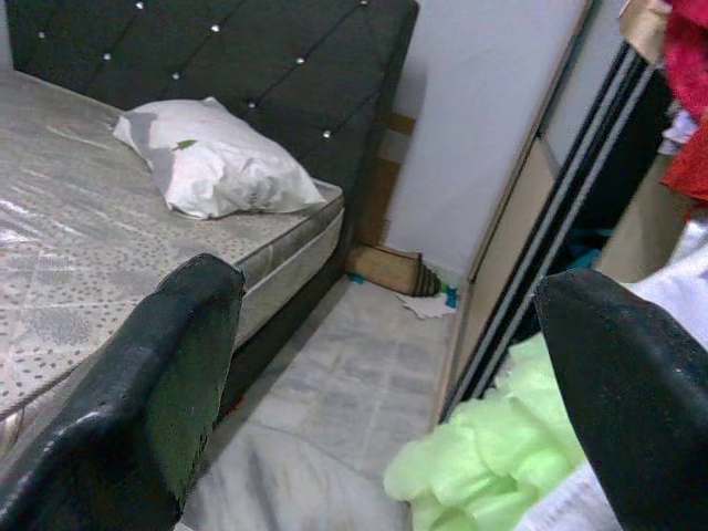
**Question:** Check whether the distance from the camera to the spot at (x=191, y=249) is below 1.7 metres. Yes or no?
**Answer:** Yes.

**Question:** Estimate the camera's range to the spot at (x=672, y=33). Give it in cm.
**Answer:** 57.1 centimetres.

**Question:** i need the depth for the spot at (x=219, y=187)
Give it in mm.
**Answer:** 1025 millimetres.

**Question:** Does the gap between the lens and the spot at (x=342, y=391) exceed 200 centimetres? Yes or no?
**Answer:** No.

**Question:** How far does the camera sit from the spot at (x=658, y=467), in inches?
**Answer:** 2.6 inches.

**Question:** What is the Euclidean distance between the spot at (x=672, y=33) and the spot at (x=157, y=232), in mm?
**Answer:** 909 millimetres.

